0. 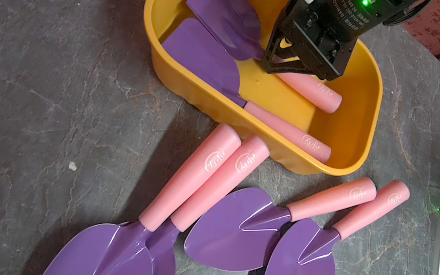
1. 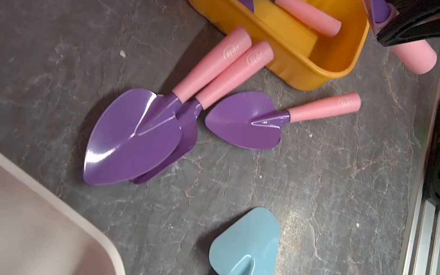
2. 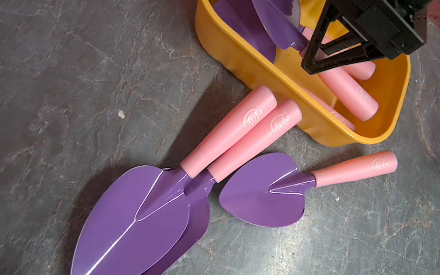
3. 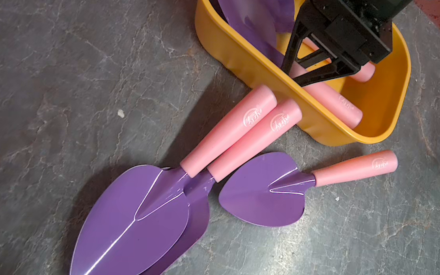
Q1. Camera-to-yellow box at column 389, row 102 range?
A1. roughly 11.2 inches

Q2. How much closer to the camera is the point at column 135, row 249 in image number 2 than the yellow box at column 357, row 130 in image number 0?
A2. 2.3 inches

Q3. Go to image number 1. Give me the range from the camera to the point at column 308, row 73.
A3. roughly 12.3 inches

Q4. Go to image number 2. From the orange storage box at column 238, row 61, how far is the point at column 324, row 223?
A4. roughly 7.5 inches

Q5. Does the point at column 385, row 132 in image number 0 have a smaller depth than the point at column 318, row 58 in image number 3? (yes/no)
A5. no

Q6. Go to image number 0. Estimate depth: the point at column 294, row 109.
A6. roughly 12.6 inches

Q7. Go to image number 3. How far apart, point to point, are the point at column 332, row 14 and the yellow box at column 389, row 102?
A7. roughly 6.3 inches

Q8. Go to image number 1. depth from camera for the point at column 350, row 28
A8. roughly 14.6 inches

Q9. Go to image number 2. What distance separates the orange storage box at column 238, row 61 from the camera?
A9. roughly 10.3 inches

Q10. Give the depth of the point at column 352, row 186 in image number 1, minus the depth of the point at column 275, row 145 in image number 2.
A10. 2.1 inches

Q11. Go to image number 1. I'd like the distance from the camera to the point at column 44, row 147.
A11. roughly 10.2 inches

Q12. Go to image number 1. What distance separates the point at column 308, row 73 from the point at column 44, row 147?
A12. roughly 11.1 inches

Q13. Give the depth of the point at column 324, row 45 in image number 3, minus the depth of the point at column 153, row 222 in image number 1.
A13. -2.4 inches

